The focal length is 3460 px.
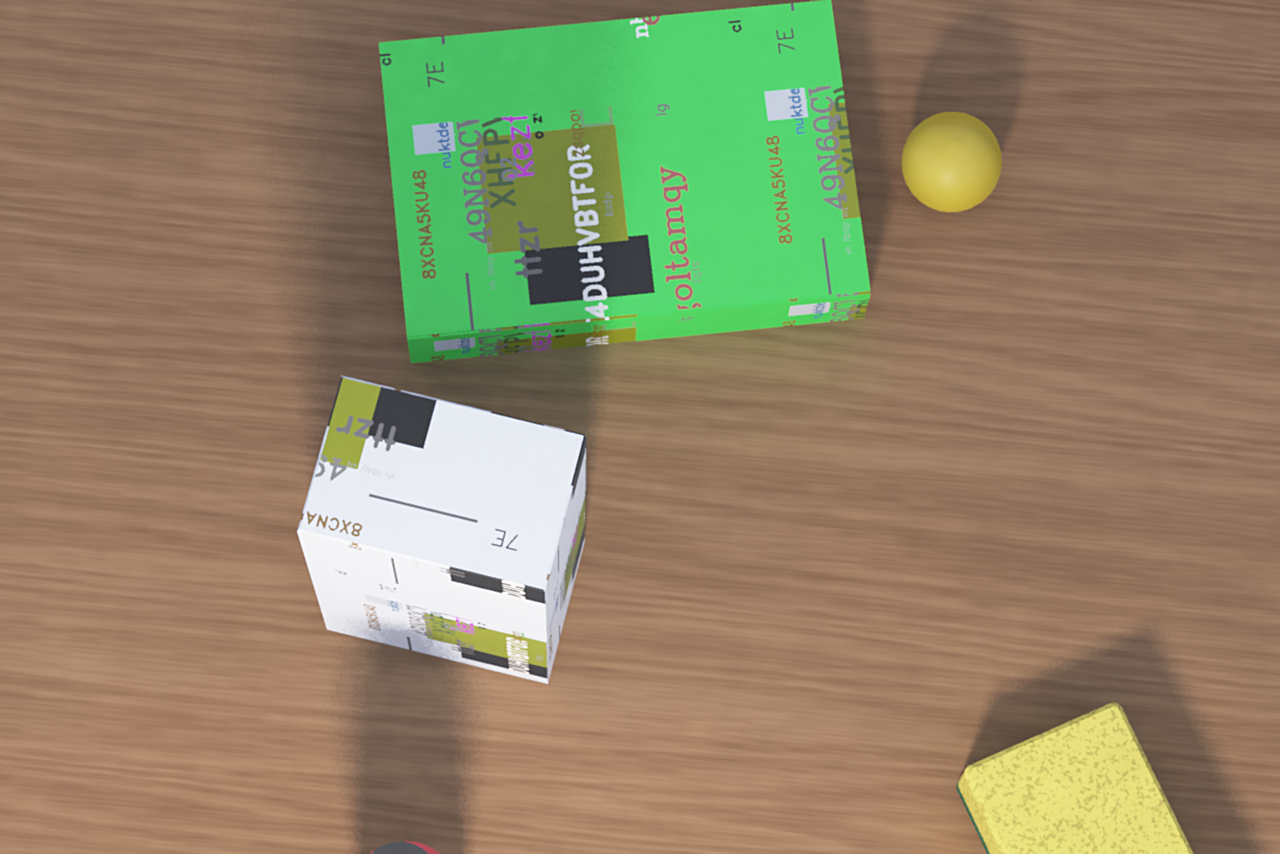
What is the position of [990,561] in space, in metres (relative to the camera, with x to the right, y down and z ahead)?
(0.147, 0.057, 1.457)

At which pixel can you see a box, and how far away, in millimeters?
(445, 528), 1287 millimeters

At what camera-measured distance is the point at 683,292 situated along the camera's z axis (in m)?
1.452

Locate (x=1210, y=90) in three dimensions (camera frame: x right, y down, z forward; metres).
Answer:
(0.250, -0.148, 1.519)

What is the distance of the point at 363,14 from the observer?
1.521 metres

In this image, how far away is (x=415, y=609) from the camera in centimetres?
136.4

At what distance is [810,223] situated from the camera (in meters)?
1.461

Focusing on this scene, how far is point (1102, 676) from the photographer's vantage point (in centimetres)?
144.4

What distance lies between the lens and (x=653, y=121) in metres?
1.473

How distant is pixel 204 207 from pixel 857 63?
292 mm

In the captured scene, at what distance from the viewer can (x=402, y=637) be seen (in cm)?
142.1

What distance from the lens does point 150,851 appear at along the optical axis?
141.6 centimetres

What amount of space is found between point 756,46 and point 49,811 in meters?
0.438

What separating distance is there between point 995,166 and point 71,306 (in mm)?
399

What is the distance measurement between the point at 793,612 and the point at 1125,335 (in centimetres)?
18.9
